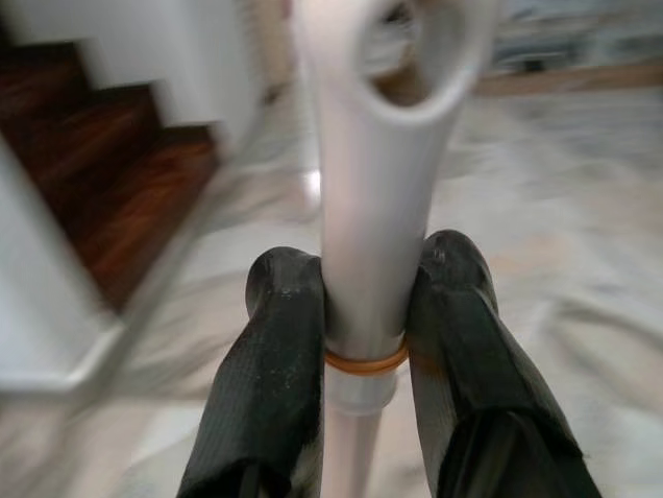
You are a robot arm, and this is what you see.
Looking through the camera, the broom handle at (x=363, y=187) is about 70 mm away.
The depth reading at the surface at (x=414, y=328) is 89 mm.
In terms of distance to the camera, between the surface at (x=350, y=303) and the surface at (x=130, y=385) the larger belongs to the surface at (x=130, y=385).
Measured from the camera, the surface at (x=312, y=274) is 89 mm away.
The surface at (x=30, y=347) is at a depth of 863 mm.
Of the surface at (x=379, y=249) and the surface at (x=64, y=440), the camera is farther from the surface at (x=64, y=440).
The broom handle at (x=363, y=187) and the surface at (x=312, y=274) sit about 26 mm from each other.
